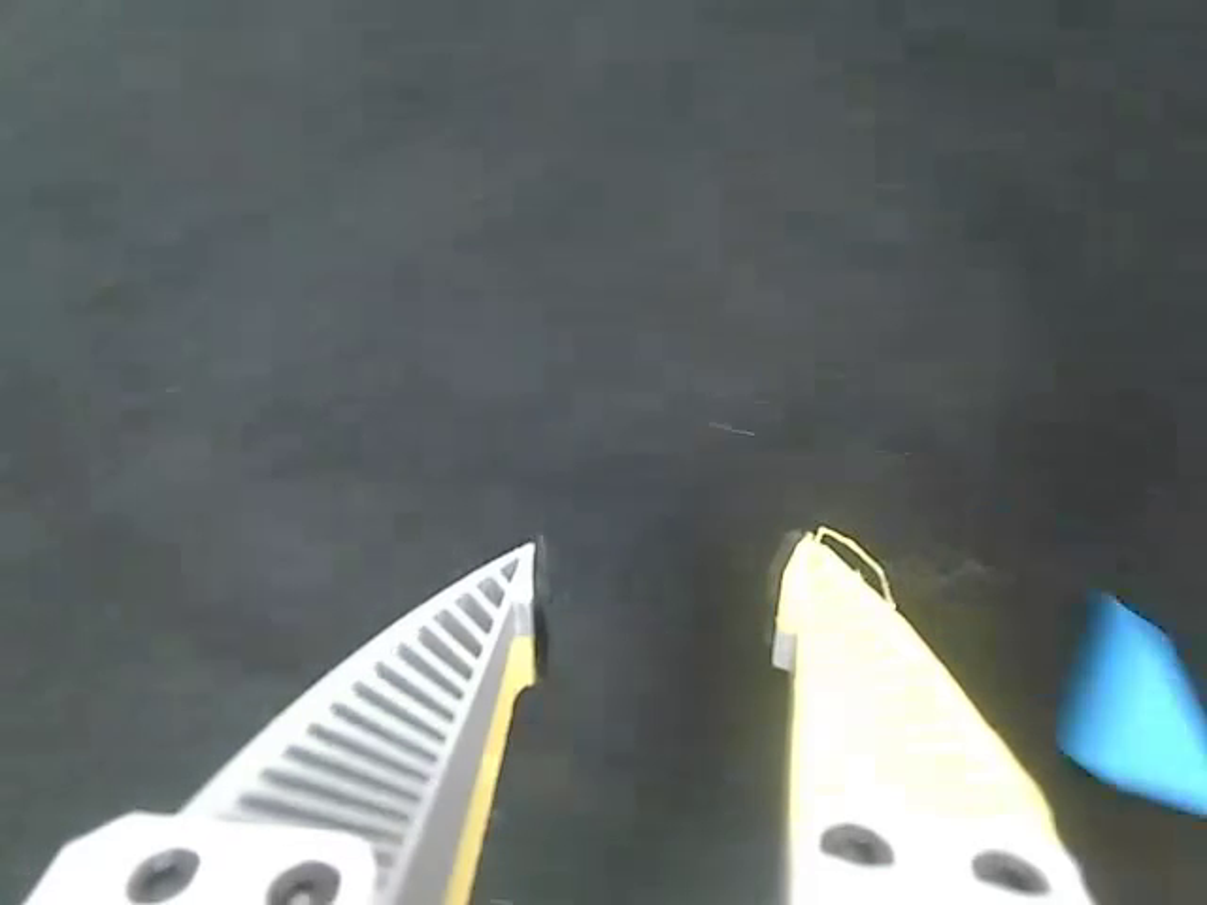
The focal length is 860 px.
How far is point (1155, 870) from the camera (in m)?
0.19
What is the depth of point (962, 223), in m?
0.17
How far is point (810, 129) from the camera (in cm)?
16.3
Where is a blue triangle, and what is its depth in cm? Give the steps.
Location: (1134, 726)
Endpoints: (1127, 791), (1169, 642)
Span in pixels = sqrt((1169 - 1127)^2 + (791 - 642)^2) = 155 px
Actual span ≈ 3.0 cm
Distance from the camera = focal length * actual span / span in pixels = 860 * 3.0 / 155 = 16.6 cm
